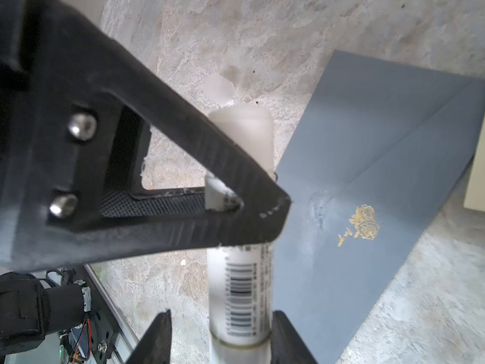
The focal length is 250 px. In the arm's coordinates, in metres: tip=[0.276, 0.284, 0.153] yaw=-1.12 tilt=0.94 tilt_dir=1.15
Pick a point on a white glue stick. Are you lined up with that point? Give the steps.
White glue stick: at (238, 291)
Spot straight below the gripper: (211, 328)
Gap right in the image ~ 0.015 m
Gap up in the image ~ 0.014 m
Image right, in the arm's axes = (cos(yaw), sin(yaw)) = (cos(-1.12), sin(-1.12)) = (0.436, -0.900)
Image up, in the arm's axes = (-sin(yaw), cos(yaw)) = (0.900, 0.436)
Move = gap right * image right + gap up * image up = 0.015 * (0.436, -0.900) + 0.014 * (0.900, 0.436) = (0.019, -0.007) m
Goal = tip + move = (0.276, 0.284) + (0.019, -0.007) = (0.295, 0.277) m
Length of the move = sqrt(0.019**2 + (-0.007)**2) = 0.02025 m
Lined up (within 0.02 m)? 0.02025 >= 0.02, so no
